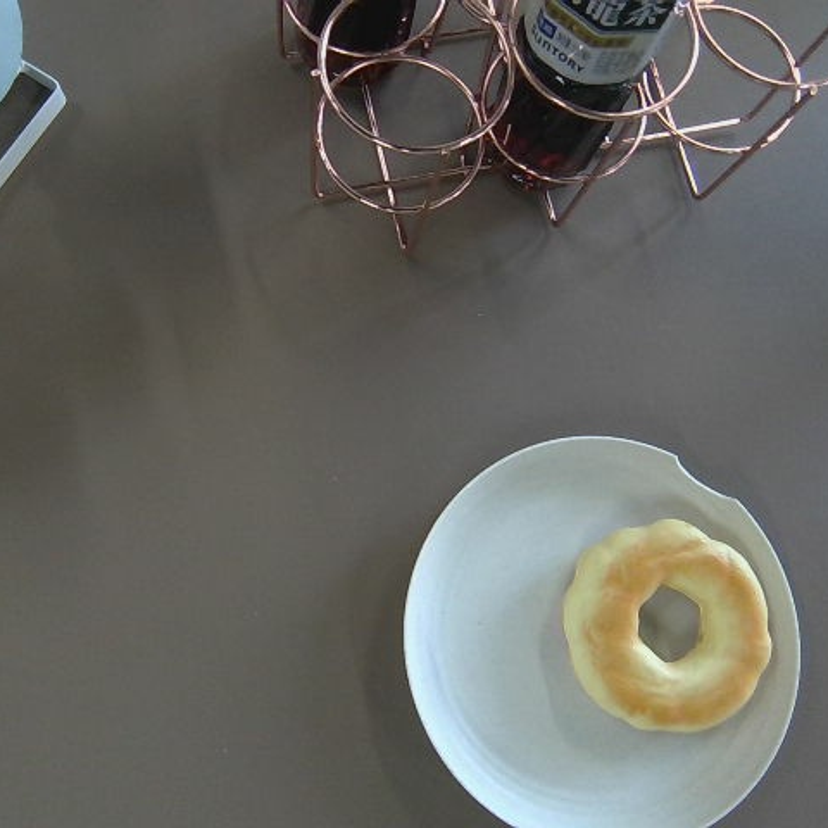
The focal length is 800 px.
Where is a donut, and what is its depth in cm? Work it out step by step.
Pixel: (689, 694)
Endpoints: (645, 527), (690, 731)
Size in the image = √((690 - 645)² + (731 - 527)²) = 209 px
Physical size ≈ 10.0 cm
Distance = focal length · physical size / size in the image = 800 · 10.0 / 209 = 38.3 cm
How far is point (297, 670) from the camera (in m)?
0.407
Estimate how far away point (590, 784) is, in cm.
40.1
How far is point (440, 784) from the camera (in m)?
0.403
